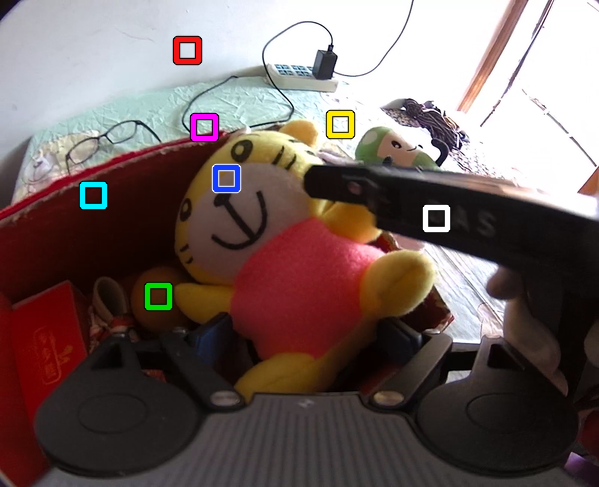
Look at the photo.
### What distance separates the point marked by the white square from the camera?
Looks like 6.4 centimetres.

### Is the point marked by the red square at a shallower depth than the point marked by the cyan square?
no

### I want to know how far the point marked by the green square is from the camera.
Maybe 17.5 centimetres.

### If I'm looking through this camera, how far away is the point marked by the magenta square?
The point marked by the magenta square sits about 39.7 centimetres away.

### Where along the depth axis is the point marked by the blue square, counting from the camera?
It's roughly 15.6 centimetres from the lens.

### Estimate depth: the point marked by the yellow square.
It's 49.5 centimetres away.

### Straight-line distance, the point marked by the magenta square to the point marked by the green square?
Best guess: 32.5 centimetres.

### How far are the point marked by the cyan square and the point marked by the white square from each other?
Around 19.2 centimetres.

